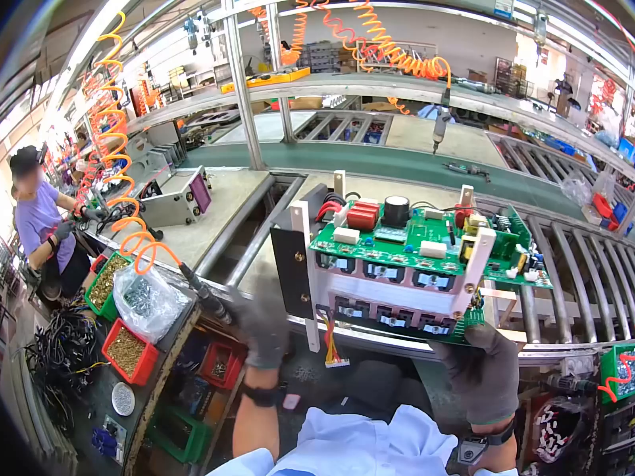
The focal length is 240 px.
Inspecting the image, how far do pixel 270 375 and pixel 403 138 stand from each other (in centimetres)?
133.3

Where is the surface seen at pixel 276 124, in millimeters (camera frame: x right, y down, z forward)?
(-266, -707, 1394)

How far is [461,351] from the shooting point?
21.4 cm

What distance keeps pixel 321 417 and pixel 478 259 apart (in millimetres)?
488

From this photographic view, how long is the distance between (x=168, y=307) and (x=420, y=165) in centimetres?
114.1

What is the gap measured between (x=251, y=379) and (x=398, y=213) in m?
0.335

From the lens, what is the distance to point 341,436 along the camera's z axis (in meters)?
0.382

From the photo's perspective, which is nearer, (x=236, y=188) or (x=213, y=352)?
(x=213, y=352)

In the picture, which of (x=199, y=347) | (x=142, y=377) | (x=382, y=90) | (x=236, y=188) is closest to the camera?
(x=142, y=377)

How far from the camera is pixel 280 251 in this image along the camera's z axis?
0.788ft

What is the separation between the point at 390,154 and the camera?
1134mm

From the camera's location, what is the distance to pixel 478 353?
20.9cm

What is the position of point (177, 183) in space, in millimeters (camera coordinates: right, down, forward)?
(-757, -289, 1131)

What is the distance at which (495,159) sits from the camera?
1.084m

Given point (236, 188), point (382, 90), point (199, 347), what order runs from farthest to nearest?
1. point (236, 188)
2. point (199, 347)
3. point (382, 90)

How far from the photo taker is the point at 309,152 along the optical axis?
1267 mm

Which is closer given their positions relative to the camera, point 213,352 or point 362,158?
point 213,352

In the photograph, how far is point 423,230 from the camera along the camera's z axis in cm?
23.4

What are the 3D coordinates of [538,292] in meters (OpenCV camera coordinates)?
(1.473, 0.362, 1.102)

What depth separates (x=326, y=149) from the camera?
126.6cm

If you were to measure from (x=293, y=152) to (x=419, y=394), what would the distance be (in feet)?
4.101

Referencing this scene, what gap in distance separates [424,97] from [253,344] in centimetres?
86.4

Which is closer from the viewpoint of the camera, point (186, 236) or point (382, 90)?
point (382, 90)
